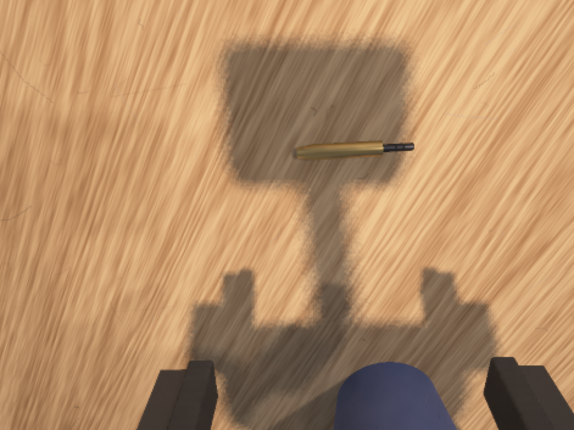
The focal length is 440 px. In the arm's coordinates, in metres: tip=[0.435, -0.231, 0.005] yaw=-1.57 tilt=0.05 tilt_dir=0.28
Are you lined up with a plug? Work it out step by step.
Plug: pixel (350, 150)
Spot straight below the gripper: (336, 216)
Offset right in the image ≈ 0.005 m
Offset up in the image ≈ 0.034 m
Image right, in the arm's axes = (cos(yaw), sin(yaw)) = (cos(-1.57), sin(-1.57)) = (0.001, -1.000)
Image up, in the arm's axes = (-sin(yaw), cos(yaw)) = (1.000, 0.001)
Move = offset right × image right + offset up × image up = 0.005 × (0.001, -1.000) + 0.034 × (1.000, 0.001) = (0.034, -0.005) m
Goal = tip + move = (0.435, -0.231) + (0.034, -0.005) = (0.469, -0.236) m
Distance to move = √(0.034² + (-0.005)²) = 0.034 m
Lined up (within 0.02 m)? 0.034 ≥ 0.02, so no
